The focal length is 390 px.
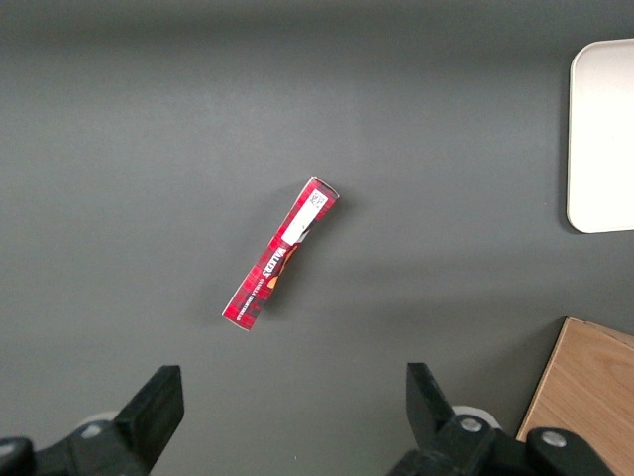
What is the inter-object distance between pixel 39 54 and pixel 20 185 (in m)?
0.183

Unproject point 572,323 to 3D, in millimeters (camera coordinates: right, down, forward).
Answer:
(375, 120, 568)

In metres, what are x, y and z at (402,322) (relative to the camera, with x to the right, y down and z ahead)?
(0.126, 0.121, 0.585)

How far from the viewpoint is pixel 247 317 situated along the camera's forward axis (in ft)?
1.675

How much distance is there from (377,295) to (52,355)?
0.504 meters

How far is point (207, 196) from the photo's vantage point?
551 millimetres

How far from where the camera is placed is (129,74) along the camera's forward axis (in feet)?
1.723

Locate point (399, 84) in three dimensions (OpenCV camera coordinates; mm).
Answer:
(111, -220, 531)

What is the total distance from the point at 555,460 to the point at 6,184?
66.1 centimetres

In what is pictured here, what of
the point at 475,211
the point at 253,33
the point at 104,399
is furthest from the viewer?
the point at 104,399

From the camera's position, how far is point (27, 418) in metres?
0.599

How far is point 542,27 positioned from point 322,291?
478 mm

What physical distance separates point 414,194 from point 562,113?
0.238 meters

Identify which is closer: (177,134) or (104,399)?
(177,134)

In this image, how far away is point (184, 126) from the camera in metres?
0.536

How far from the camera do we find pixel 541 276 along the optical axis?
57.7cm

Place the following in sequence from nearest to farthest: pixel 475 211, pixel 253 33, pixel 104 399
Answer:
pixel 253 33, pixel 475 211, pixel 104 399

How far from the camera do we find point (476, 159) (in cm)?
54.8

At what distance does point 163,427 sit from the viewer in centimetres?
12.4

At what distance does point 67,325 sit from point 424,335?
0.541m

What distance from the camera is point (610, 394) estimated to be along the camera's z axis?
1.575 ft

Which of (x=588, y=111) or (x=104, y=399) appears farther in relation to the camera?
(x=104, y=399)

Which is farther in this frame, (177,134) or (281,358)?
(281,358)
